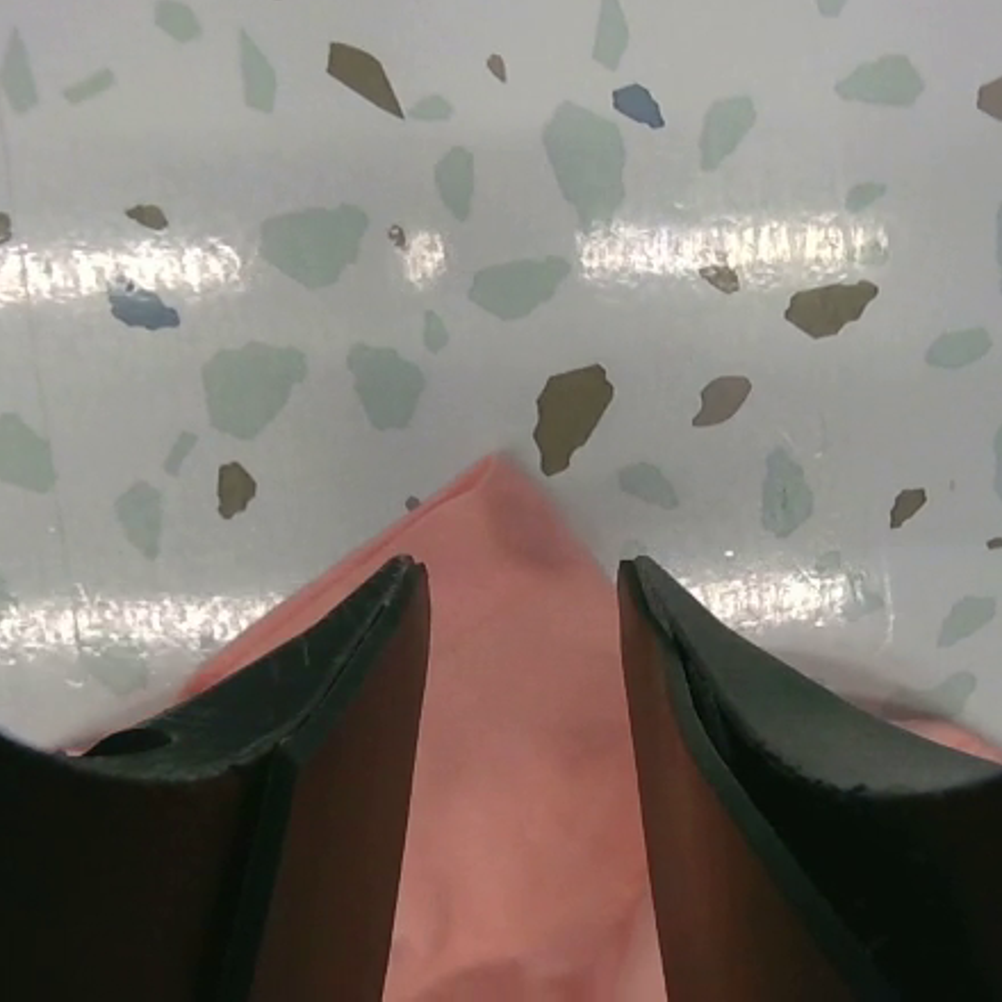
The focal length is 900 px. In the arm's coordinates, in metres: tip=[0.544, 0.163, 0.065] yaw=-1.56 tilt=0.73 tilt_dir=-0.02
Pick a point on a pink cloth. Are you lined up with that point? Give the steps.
Pink cloth: pixel (522, 889)
Going straight down, the gripper lands at: (518, 520)
Offset right in the image ≈ 0.000 m
Offset up in the image ≈ -0.092 m
Image right, in the arm's axes = (cos(yaw), sin(yaw)) = (cos(-1.56), sin(-1.56)) = (0.011, -1.000)
Image up, in the arm's axes = (-sin(yaw), cos(yaw)) = (1.000, 0.011)
Move = offset right * image right + offset up * image up = 0.000 * (0.011, -1.000) + (-0.092) * (1.000, 0.011) = (-0.092, -0.001) m
New position = tip + move = (0.544, 0.163) + (-0.092, -0.001) = (0.452, 0.162) m
Length of the move = sqrt((-0.092)^2 + (-0.001)^2) = 0.092 m
Lined up (within 0.02 m)? 0.092 >= 0.02, so no
